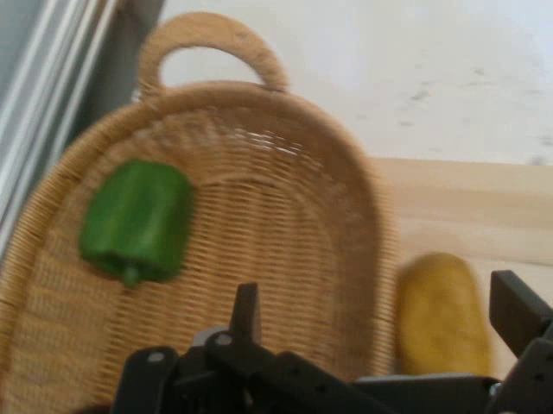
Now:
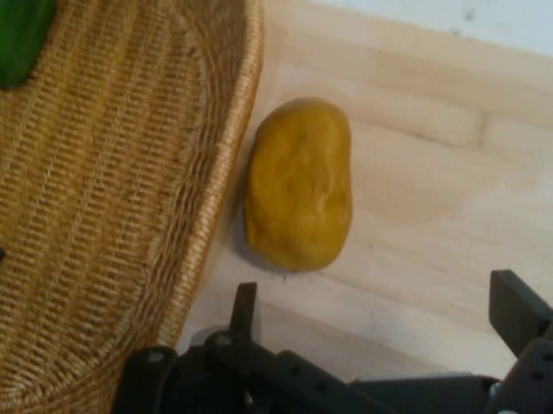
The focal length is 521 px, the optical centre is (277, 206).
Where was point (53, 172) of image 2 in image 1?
hidden
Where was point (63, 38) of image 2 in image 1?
[202, 229]
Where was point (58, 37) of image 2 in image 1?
[197, 229]
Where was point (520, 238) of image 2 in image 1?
out of view
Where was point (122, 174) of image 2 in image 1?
[276, 340]
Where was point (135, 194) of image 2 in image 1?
hidden
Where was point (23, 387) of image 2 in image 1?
out of view
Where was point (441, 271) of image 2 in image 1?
out of view
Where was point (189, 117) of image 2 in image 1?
[322, 280]
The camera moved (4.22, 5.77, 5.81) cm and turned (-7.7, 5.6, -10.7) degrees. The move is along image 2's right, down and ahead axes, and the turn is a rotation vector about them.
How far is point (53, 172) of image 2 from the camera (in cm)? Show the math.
Same point in image 1: hidden, so can't triangulate
Depth by eye ≈ 31.6 cm
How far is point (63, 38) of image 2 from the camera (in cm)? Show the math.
Same point in image 1: (202, 229)
Lens distortion: small
Corrected for the turn = (202, 229) rotated by (7.7, -5.6, 10.7) degrees = (152, 139)
Disparity in y = 139 − 38 = 101 px
Pixels from centre = 139 − 206 = -67 px
Depth = (focal length × move down − pixels from centre × move ahead) ÷ disparity = (521 × 5.77 − (-67) × 5.81) ÷ 101 = (3006.17 − (-389.27)) ÷ 101 = 3395.44 ÷ 101 = 33.6 cm
